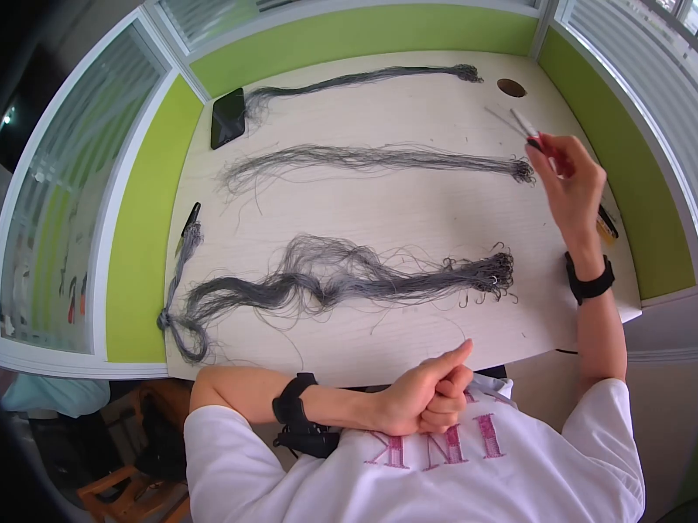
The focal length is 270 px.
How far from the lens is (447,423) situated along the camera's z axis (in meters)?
0.200

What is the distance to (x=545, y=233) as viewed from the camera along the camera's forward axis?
29.3 centimetres

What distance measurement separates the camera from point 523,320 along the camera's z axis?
279mm

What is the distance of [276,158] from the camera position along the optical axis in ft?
1.324

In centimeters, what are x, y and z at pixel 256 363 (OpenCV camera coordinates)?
(-12.9, 13.7, 33.2)

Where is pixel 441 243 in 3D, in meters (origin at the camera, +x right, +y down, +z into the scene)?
(0.115, -0.022, 0.321)

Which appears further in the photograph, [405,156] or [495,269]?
[405,156]

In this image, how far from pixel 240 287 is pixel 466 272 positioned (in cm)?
29.8

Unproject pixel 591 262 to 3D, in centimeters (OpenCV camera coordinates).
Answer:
(24.5, 0.2, 18.9)

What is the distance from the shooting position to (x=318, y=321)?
1.075ft

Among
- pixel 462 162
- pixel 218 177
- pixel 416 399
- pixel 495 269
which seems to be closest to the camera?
pixel 416 399

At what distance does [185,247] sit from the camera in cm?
38.5

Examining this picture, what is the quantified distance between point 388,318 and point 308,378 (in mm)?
117

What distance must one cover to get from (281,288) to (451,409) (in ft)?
0.806

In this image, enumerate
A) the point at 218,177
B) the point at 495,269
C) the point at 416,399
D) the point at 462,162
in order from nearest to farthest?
the point at 416,399, the point at 495,269, the point at 462,162, the point at 218,177

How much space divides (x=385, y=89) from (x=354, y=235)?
286mm

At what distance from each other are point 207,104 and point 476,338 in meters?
0.705

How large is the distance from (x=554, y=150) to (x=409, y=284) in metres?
0.233

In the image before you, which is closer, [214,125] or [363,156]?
[363,156]

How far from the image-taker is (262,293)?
0.349 meters

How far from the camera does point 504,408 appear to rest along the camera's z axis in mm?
214

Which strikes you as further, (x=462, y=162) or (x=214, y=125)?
(x=214, y=125)

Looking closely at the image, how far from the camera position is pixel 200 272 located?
0.379 meters
